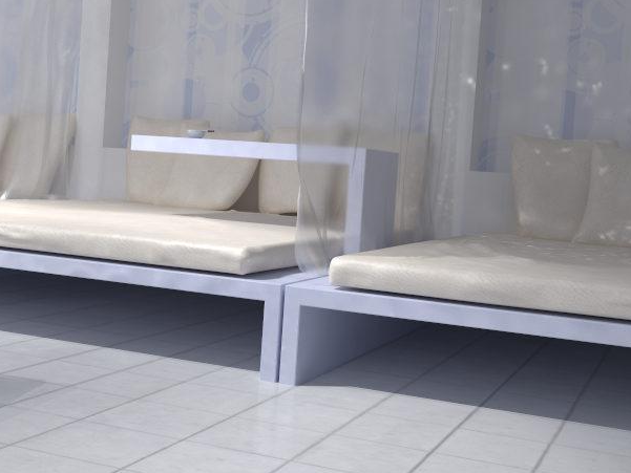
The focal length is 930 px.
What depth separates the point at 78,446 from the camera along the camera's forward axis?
2118 mm

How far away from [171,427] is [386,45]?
1.78 meters

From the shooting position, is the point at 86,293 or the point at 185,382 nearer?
the point at 185,382

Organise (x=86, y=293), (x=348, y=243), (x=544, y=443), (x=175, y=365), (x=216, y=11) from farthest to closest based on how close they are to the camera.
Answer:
(x=216, y=11) > (x=86, y=293) > (x=348, y=243) > (x=175, y=365) > (x=544, y=443)

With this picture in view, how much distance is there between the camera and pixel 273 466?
6.78 feet

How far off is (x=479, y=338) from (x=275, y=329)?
4.34 feet

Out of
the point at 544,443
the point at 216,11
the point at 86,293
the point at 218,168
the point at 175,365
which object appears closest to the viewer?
the point at 544,443

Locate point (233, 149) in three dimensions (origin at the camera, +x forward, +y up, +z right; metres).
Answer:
(3.78, 0.35, -0.33)

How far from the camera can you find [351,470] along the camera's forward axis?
2073 millimetres

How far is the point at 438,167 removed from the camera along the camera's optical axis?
4348mm

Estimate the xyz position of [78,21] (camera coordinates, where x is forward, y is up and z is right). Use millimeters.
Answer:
(5247, 1219, -1343)

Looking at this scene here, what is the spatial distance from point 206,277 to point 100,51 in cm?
296

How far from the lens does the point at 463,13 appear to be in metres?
4.53

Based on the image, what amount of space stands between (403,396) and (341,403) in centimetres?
22

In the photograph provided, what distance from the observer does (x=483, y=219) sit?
4.63 metres

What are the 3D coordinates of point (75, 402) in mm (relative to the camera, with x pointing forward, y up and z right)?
(2488, -436, -634)

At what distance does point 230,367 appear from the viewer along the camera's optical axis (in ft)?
9.92

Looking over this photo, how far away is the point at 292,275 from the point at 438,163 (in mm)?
1483

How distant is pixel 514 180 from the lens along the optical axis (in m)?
4.47

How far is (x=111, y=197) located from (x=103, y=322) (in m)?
1.91

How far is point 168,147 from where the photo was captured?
3.90 metres

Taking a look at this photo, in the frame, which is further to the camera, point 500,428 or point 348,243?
point 348,243

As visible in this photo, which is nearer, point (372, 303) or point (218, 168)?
point (372, 303)
